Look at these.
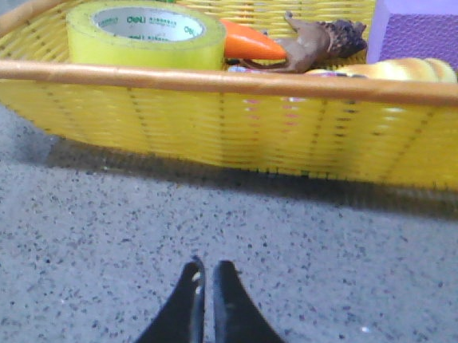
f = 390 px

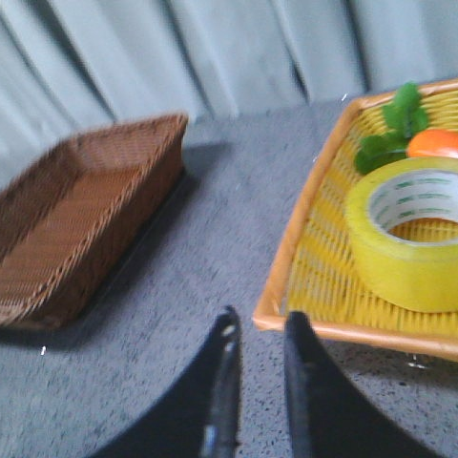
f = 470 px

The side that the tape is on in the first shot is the left.
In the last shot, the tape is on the right.
